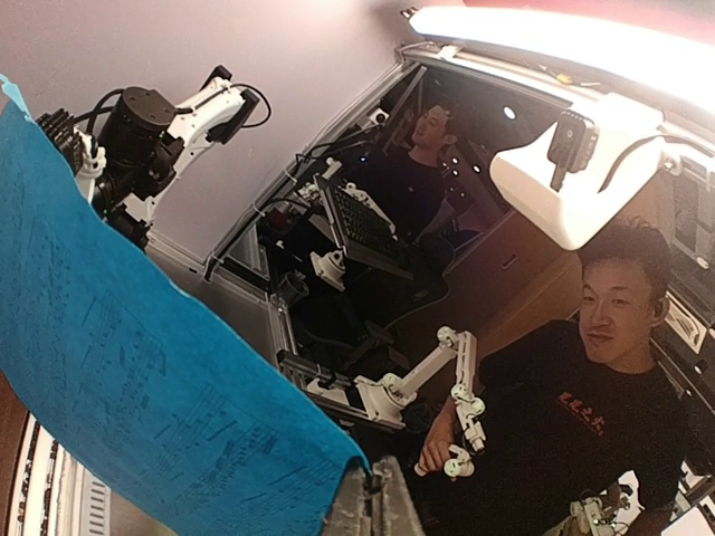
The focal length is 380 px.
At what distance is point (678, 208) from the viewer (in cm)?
234.5

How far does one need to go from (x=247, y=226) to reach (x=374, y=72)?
47.0 cm

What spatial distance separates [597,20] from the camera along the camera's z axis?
0.268m

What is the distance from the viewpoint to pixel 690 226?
235.2 centimetres

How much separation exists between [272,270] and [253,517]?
1.153 m

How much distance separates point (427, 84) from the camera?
0.650m

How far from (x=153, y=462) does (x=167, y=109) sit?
307mm

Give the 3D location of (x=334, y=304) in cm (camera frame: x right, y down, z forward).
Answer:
(-18.0, 13.5, 208.1)

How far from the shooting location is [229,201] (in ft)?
2.801

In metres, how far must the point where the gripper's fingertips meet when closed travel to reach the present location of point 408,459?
1.082

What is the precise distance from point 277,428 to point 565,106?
0.430m

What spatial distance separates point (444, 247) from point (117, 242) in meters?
2.114

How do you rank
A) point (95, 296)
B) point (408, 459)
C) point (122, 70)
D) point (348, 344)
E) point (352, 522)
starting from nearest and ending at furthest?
point (352, 522), point (95, 296), point (122, 70), point (408, 459), point (348, 344)

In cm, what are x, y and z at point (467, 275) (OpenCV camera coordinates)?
(80.4, -3.8, 294.5)

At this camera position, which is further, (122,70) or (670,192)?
(670,192)

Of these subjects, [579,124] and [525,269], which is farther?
[525,269]

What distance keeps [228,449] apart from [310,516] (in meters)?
0.035

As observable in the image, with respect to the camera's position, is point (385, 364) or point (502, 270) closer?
point (385, 364)

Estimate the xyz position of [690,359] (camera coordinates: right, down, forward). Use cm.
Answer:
(365.4, 89.2, 309.5)

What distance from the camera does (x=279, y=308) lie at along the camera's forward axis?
3.502 feet

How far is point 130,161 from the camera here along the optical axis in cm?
28.3

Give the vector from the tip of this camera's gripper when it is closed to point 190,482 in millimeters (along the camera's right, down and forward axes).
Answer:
(-63, 18, 16)

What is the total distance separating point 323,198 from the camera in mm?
730

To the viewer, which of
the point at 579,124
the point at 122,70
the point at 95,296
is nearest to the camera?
the point at 95,296

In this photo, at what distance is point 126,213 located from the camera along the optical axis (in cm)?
54.8

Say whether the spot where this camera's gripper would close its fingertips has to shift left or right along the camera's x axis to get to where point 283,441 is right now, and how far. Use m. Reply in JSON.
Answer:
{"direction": "left", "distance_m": 0.023}

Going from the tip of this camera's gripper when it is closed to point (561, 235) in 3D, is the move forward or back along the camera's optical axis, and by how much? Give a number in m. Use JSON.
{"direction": "forward", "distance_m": 0.181}
